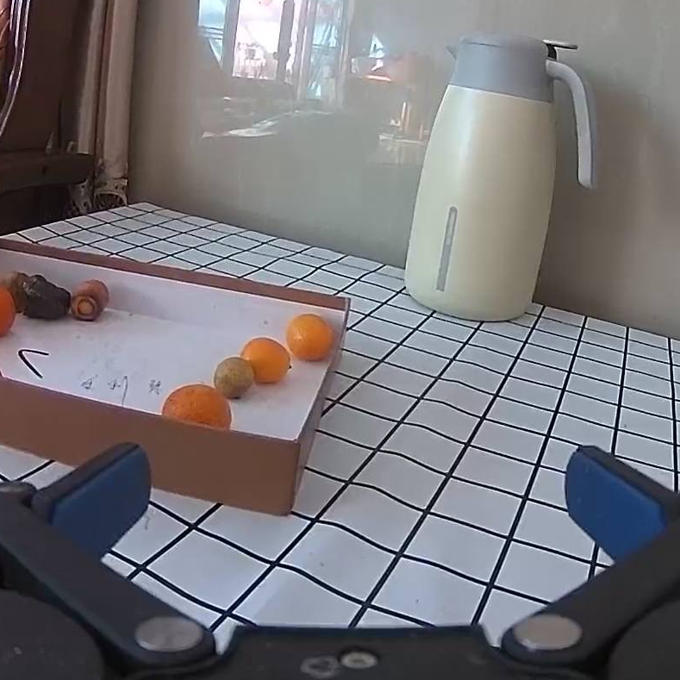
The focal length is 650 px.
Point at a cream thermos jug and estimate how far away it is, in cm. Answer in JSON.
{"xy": [483, 178], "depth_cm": 57.7}
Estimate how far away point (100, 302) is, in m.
0.494
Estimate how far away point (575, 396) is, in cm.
49.1
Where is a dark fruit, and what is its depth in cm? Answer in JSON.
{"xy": [44, 297], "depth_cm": 46.9}
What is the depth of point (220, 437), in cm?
30.3
